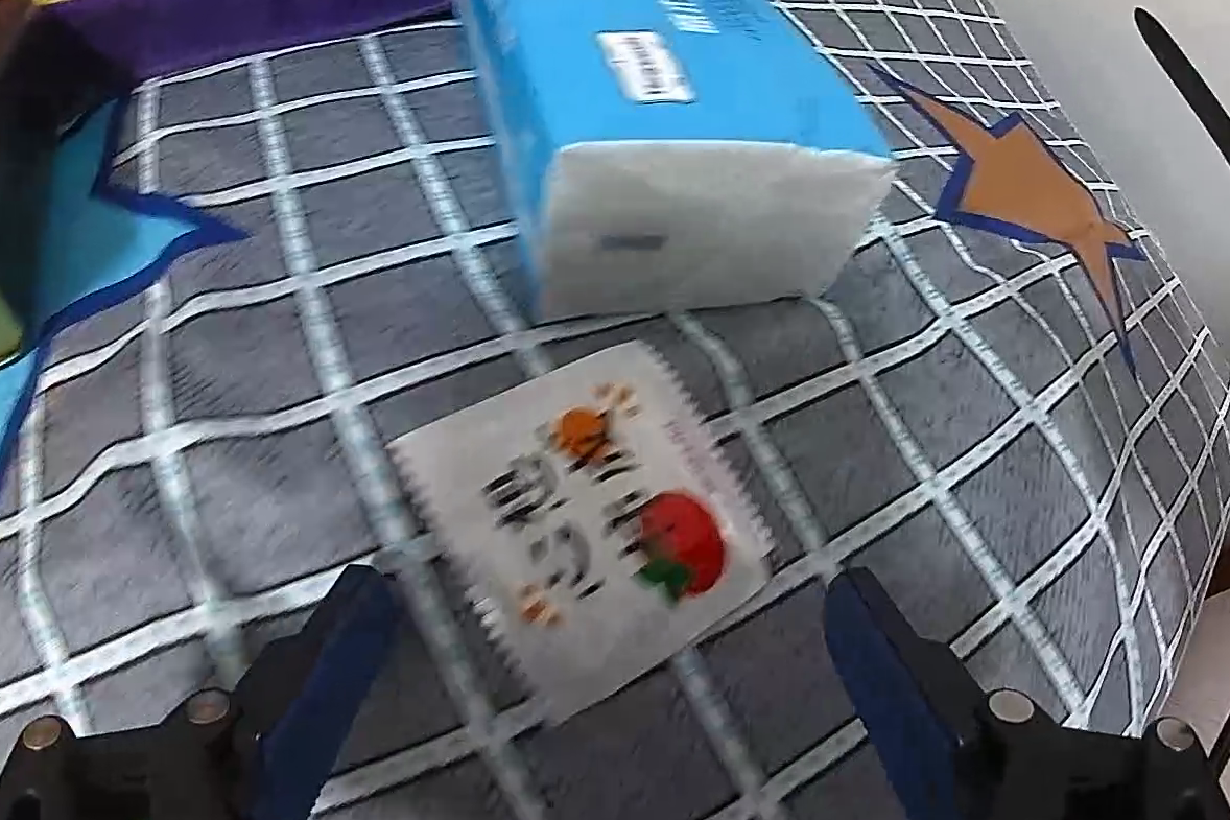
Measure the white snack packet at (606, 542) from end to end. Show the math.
Actual size ≈ 6.5 cm
Opposite edges: (514, 388), (672, 653)
Size in the image = √((672 − 514)² + (653 − 388)²) = 309 px
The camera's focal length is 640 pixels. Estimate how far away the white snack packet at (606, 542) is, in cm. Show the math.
Depth = focal length × actual size / size in the image = 640 × 6.5 / 309 = 13.5 cm
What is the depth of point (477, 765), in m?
0.10
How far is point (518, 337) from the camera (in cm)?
15.0
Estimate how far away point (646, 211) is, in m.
0.13
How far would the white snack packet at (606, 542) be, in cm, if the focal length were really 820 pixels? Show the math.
Depth = focal length × actual size / size in the image = 820 × 6.5 / 309 = 17.2 cm
